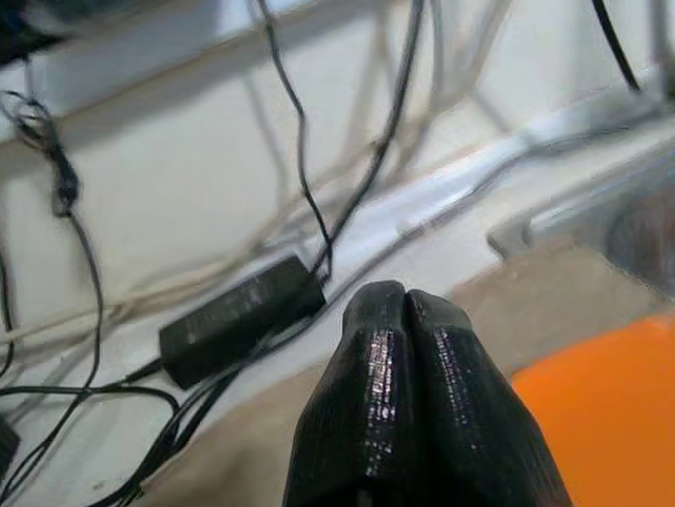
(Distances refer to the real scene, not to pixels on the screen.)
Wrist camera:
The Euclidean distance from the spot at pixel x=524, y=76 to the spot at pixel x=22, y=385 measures 49.6 cm.
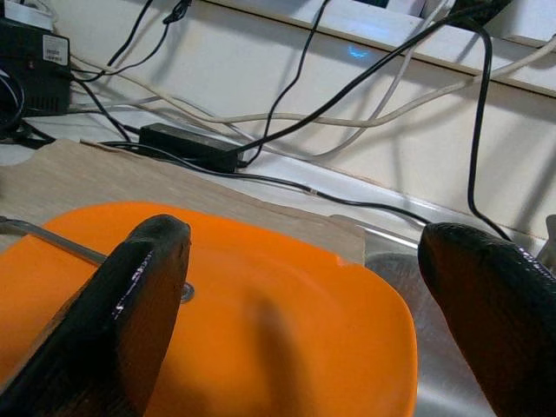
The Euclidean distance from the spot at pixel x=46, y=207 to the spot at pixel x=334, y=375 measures 23.3 cm.
